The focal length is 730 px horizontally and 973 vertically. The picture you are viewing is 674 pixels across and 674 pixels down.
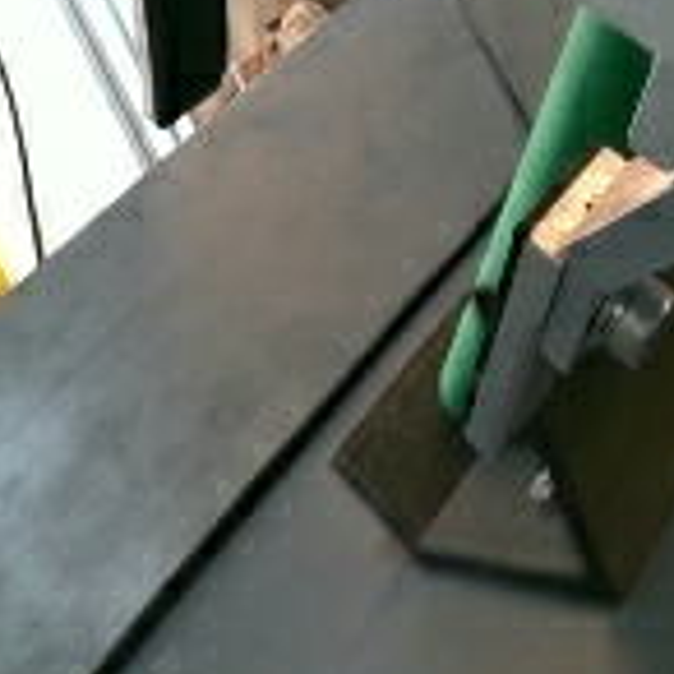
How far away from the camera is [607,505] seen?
0.20m

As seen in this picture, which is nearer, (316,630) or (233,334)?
(316,630)

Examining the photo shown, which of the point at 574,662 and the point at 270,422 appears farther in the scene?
the point at 270,422

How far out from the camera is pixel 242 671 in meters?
0.28

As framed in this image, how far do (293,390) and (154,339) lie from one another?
9.0 centimetres

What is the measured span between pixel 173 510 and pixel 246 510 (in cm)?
4.1

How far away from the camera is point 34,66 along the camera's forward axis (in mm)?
566

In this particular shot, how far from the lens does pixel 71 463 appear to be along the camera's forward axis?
1.278 ft

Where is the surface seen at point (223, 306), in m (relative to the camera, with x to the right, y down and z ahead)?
(-0.071, -0.014, 0.450)

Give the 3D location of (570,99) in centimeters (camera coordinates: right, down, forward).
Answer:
(5.7, -4.4, 18.6)

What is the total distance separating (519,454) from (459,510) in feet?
0.08

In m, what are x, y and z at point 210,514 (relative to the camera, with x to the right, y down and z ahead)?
(-0.067, 0.070, 0.374)

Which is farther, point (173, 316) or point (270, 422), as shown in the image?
point (173, 316)

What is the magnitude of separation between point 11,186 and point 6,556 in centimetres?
27.6

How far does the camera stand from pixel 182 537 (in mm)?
367

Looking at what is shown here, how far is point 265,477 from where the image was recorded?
1.295ft

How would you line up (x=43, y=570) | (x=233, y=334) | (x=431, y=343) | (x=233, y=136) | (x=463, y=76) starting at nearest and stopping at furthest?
(x=431, y=343)
(x=43, y=570)
(x=233, y=334)
(x=233, y=136)
(x=463, y=76)

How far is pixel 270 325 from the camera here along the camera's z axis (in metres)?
0.44

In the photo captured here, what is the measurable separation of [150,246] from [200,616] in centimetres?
21.1

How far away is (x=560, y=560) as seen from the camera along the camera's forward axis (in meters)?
0.21

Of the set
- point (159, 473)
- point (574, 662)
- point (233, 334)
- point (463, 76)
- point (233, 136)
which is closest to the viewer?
point (574, 662)

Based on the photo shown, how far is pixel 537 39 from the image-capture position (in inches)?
21.56

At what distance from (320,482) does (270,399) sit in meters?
0.07
